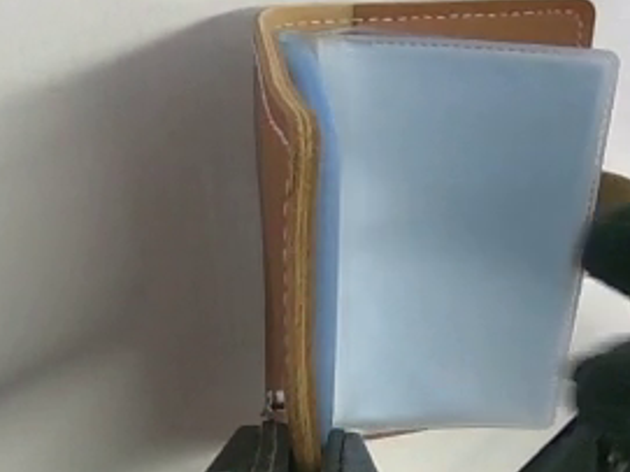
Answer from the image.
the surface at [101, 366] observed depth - 0.178 meters
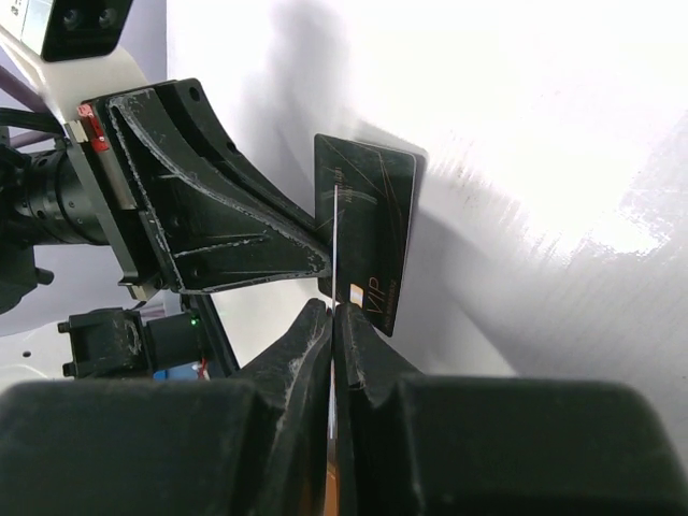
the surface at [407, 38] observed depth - 0.161 meters
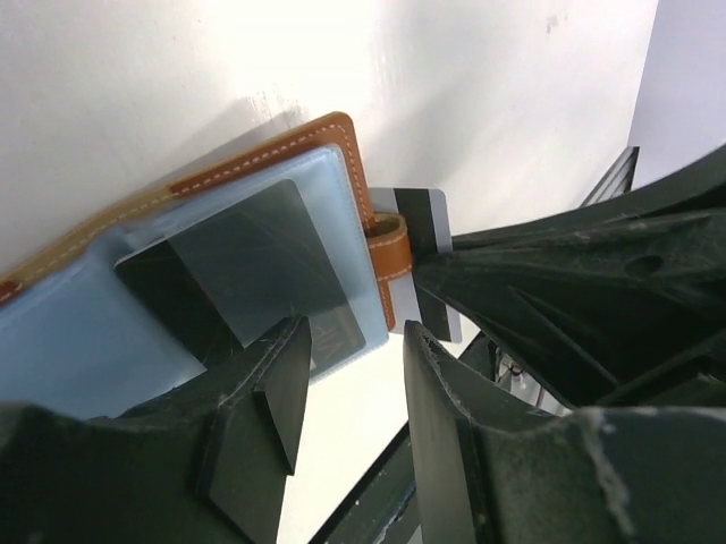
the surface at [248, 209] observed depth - 0.126 meters
